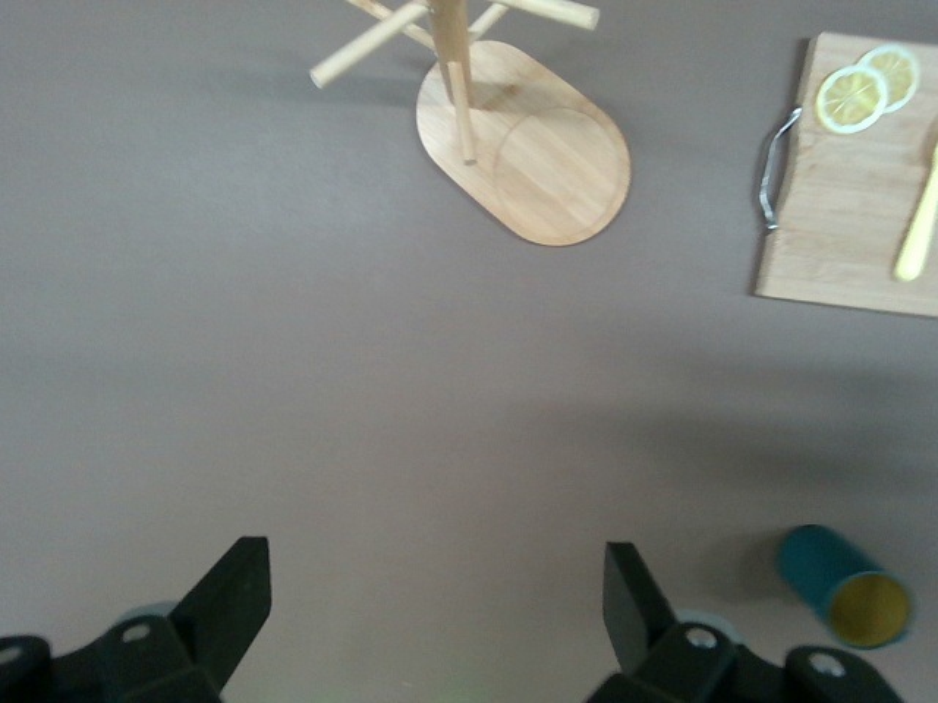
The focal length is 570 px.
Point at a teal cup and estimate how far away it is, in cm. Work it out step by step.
Position in the image: (858, 599)
Edge pixels: (816, 614), (871, 559)
Size in pixels = √((871 − 816)² + (614 − 559)²) = 78 px
Physical size ≈ 7.3 cm
Distance from the camera = focal length × physical size / size in pixels = 570 × 7.3 / 78 = 53.3 cm
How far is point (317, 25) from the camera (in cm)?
52.8
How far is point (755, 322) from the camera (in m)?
0.573
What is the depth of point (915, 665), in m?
0.645
